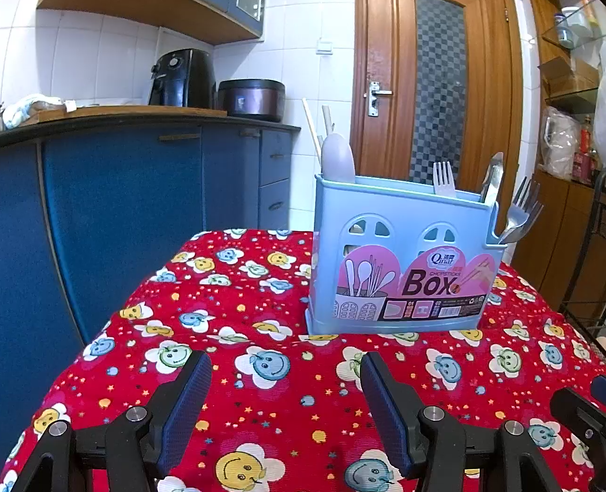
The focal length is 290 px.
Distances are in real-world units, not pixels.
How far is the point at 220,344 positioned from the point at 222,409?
0.196ft

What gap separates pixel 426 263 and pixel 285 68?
1.458 meters

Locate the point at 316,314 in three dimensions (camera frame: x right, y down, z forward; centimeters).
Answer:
(1.2, 5.9, 24.7)

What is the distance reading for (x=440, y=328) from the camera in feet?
0.826

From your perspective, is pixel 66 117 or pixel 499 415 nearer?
pixel 499 415

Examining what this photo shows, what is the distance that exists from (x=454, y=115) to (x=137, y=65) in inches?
56.21

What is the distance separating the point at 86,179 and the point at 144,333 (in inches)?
14.55

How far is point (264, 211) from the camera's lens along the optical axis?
1230mm

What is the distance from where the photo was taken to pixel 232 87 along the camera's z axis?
1.105m

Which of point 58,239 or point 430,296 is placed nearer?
point 430,296

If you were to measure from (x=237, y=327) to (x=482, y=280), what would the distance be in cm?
24.0

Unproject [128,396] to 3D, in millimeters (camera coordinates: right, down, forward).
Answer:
(-121, 101, 155)

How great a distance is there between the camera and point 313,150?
143.1 cm

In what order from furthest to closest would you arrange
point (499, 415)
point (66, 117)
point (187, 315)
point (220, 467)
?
point (66, 117), point (187, 315), point (499, 415), point (220, 467)

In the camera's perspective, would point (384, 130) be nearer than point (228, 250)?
No

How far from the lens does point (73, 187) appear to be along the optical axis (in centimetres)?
38.1

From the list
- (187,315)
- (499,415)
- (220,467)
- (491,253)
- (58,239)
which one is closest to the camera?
(220,467)

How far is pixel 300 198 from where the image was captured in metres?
1.530

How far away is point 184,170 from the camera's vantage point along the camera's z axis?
0.687 m

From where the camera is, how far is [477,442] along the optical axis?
59 millimetres

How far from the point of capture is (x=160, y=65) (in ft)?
2.639

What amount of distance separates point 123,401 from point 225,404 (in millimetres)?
74

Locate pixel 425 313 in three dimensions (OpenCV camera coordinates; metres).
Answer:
(0.112, 0.058, 0.242)
